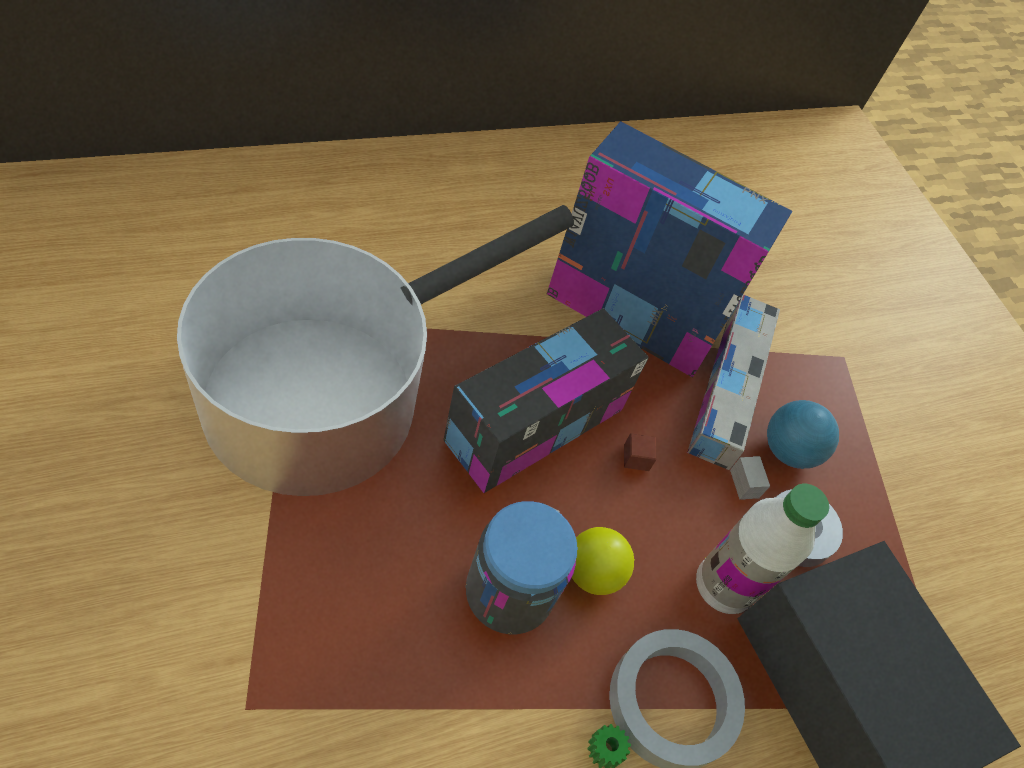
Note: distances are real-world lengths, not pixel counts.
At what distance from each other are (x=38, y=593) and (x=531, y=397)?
41.9cm

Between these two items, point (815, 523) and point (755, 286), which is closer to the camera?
point (815, 523)

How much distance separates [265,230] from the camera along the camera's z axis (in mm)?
910

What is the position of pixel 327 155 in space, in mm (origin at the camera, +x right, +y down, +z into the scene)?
(-212, -262, 987)

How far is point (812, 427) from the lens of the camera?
80.3 cm

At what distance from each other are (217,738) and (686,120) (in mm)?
905

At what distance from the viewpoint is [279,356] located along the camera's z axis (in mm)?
820

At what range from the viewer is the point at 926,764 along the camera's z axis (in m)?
0.621

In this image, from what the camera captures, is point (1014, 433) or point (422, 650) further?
point (1014, 433)

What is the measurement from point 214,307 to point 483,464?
0.274 meters

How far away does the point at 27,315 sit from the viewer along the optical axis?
0.805m

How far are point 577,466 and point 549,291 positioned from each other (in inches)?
8.15

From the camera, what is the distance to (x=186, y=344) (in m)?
0.707

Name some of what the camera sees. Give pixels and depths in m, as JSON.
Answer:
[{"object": "pot", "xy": [317, 355], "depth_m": 0.828}, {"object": "box", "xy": [662, 245], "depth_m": 0.792}]

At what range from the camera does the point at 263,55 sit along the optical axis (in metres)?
0.884

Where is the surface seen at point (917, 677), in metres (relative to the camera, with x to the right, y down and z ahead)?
(0.310, 0.225, 0.658)

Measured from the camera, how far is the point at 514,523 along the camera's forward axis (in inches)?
25.70

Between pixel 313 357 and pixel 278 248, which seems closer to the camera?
pixel 278 248
